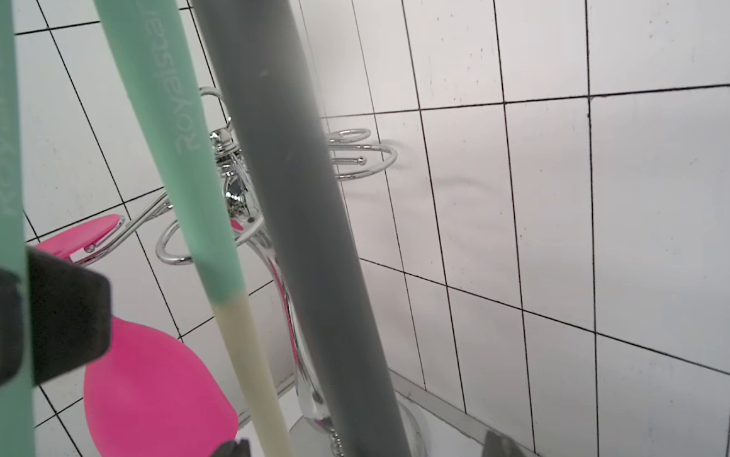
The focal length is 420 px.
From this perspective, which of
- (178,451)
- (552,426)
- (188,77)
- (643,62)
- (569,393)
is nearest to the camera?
(188,77)

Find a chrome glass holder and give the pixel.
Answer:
[351, 157]

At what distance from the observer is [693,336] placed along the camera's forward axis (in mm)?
264

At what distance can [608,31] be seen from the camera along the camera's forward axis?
0.233 meters

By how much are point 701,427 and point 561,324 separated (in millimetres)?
100

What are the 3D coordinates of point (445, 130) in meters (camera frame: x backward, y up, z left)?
(-0.344, 0.075, -0.065)

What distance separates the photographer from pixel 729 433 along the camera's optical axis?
0.889 feet

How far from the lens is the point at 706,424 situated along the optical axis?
280 millimetres

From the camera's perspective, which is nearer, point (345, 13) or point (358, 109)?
point (345, 13)

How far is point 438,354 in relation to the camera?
46.3cm

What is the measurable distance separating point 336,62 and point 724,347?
0.359m

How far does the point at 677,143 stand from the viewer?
231 mm

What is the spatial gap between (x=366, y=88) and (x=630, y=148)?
22.5cm

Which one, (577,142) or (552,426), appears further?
(552,426)

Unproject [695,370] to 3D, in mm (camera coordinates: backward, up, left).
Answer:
(-271, -84, -211)

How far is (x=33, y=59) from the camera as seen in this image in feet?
1.294

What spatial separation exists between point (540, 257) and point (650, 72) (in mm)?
139

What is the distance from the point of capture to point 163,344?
28.8 centimetres
